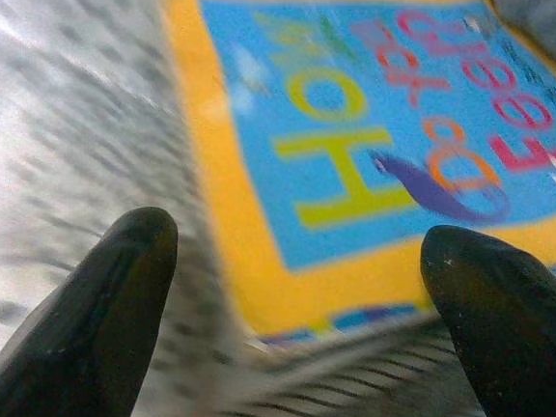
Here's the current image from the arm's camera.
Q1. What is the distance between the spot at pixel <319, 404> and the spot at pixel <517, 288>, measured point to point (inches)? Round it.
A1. My estimate is 2 inches.

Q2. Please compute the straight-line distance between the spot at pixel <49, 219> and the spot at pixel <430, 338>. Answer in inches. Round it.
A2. It's about 4 inches.

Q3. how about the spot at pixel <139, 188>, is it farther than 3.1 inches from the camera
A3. yes

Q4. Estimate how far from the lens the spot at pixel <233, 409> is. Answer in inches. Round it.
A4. I'd say 4 inches.

